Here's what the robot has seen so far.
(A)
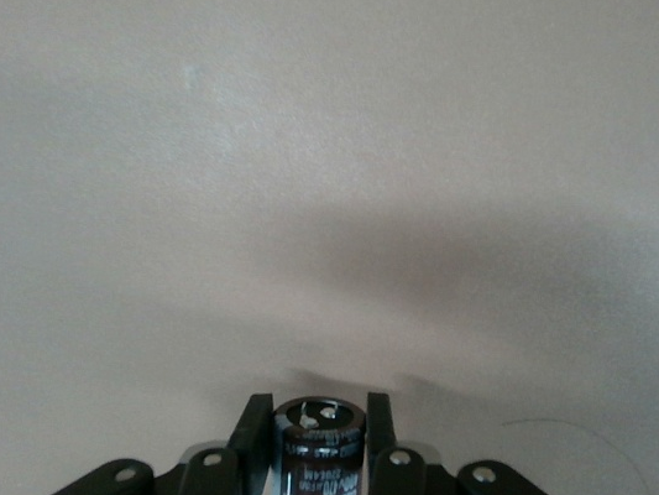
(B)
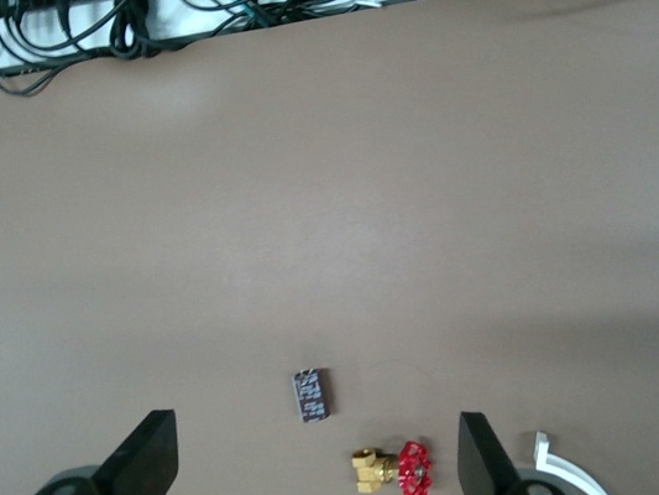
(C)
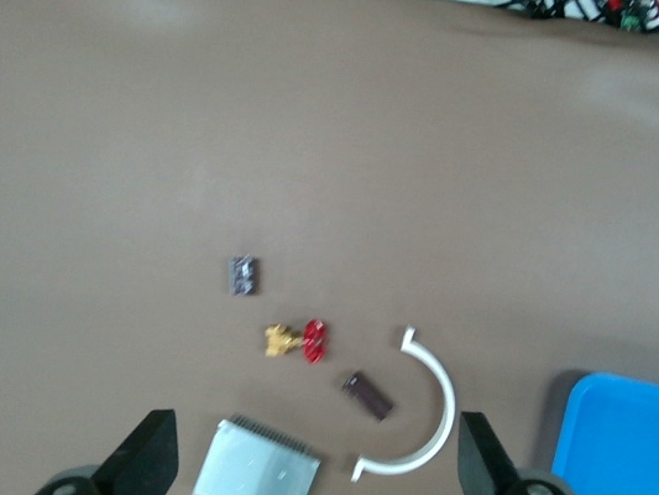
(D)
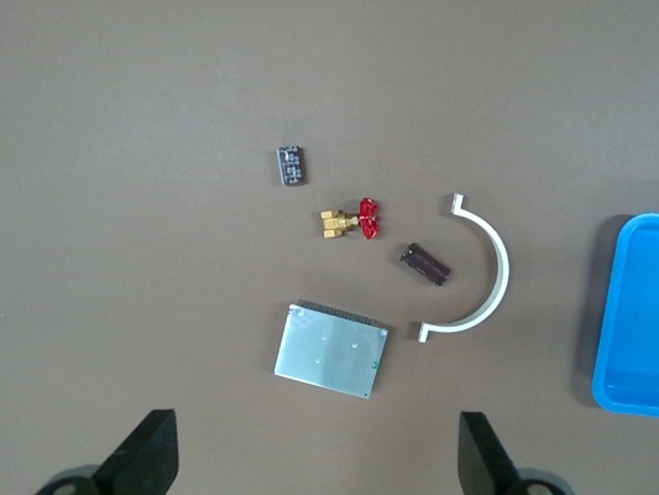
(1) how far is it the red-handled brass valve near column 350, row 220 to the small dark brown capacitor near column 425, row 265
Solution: 0.111m
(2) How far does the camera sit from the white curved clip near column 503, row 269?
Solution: 0.603m
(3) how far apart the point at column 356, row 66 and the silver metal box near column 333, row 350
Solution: 0.365m
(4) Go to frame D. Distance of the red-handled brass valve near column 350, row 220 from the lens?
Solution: 0.611m
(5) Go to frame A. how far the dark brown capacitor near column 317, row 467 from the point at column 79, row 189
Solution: 0.141m
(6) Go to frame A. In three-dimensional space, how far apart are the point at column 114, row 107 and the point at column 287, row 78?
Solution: 0.069m
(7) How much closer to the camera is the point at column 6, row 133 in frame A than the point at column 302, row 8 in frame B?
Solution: 0.304m
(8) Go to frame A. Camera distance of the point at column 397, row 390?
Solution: 0.184m
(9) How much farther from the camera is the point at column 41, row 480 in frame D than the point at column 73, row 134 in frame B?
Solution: 0.135m
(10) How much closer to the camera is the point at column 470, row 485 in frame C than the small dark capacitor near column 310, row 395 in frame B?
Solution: 0.332m
